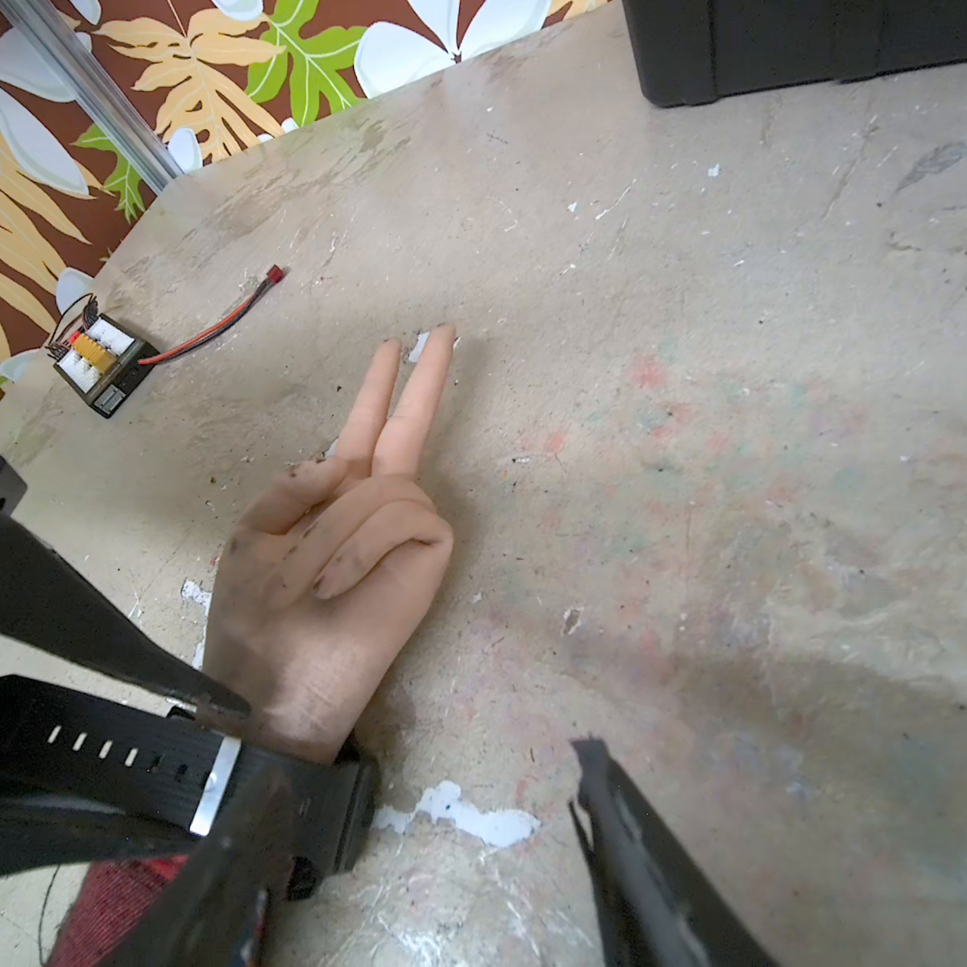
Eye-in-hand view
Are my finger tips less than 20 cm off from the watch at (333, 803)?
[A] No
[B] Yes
B
